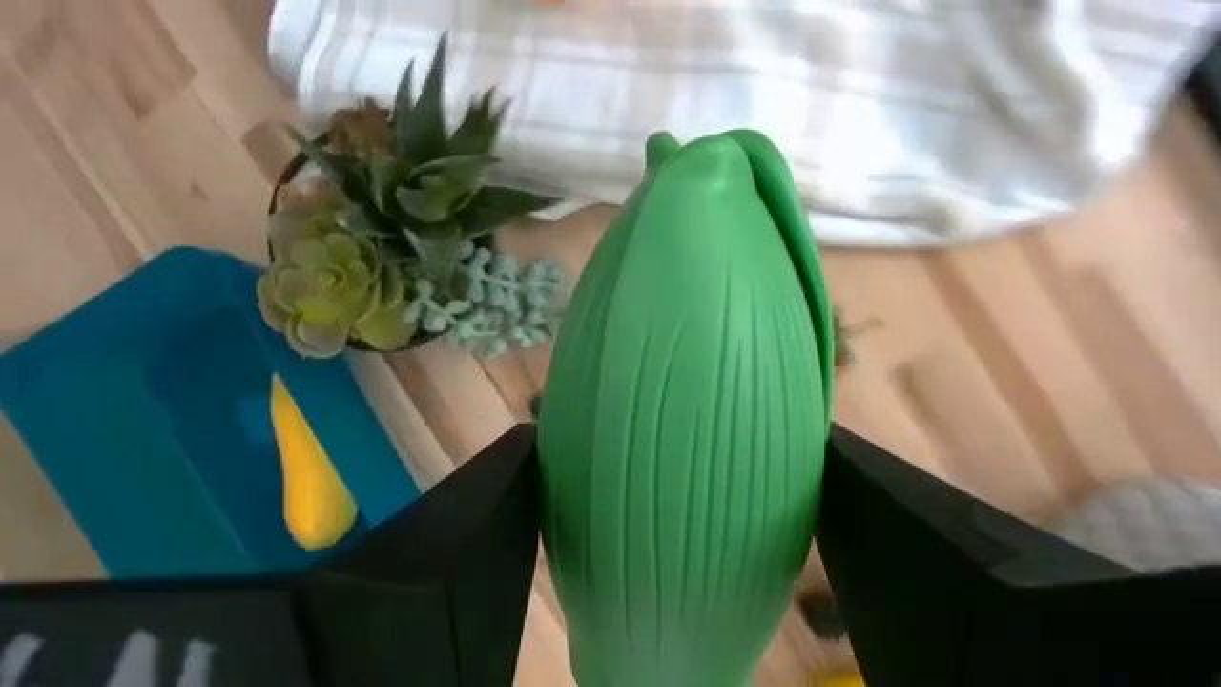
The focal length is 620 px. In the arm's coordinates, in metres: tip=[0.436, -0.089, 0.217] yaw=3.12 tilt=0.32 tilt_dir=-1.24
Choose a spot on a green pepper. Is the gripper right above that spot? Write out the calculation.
Green pepper: pixel (687, 401)
Where the gripper would land: (684, 452)
Offset right in the image ≈ 0.002 m
Offset up in the image ≈ 0.013 m
Image right, in the arm's axes = (cos(yaw), sin(yaw)) = (cos(3.12), sin(3.12)) = (-1.000, 0.022)
Image up, in the arm's axes = (-sin(yaw), cos(yaw)) = (-0.022, -1.000)
Move = offset right × image right + offset up × image up = 0.002 × (-1.000, 0.022) + 0.013 × (-0.022, -1.000) = (-0.002, -0.013) m
New position = tip + move = (0.436, -0.089) + (-0.002, -0.013) = (0.434, -0.102) m
Length of the move = √((-0.002)² + (-0.013)²) = 0.013 m
Lined up (within 0.02 m)? 0.013 < 0.02, so yes
